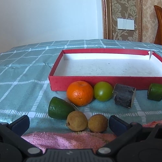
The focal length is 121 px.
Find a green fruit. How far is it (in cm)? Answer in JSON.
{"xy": [103, 91], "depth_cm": 18.7}
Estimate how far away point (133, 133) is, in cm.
7.6
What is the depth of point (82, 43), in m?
0.572
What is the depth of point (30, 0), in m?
0.682
